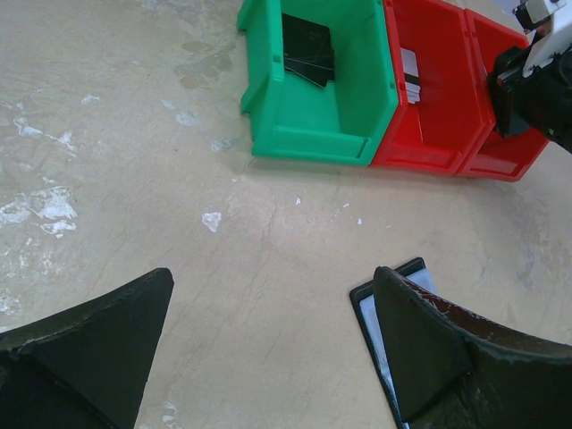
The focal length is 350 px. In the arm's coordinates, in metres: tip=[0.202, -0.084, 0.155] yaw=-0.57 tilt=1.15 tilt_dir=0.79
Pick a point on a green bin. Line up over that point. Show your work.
Green bin: at (336, 122)
Spot straight below the gripper: (201, 293)
Error right in the picture: about 0.128 m
Error up in the picture: about 0.180 m
Picture right, in the arm's axes = (cos(yaw), sin(yaw)) = (cos(-0.57), sin(-0.57)) = (0.842, -0.540)
Picture up, in the arm's axes = (-sin(yaw), cos(yaw)) = (0.540, 0.842)
Move = error right * picture right + error up * picture up = 0.128 * (0.842, -0.540) + 0.180 * (0.540, 0.842) = (0.205, 0.082) m
New position = tip + move = (0.202, -0.084) + (0.205, 0.082) = (0.407, -0.002) m
Length of the move = sqrt(0.205^2 + 0.082^2) = 0.221 m
Lined up already (within 0.02 m)? 0.221 >= 0.02, so no
